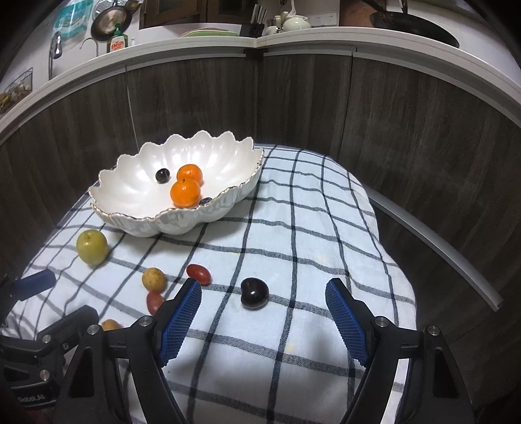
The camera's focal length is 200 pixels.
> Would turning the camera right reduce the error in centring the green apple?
No
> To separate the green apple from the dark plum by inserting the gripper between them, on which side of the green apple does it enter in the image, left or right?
Right
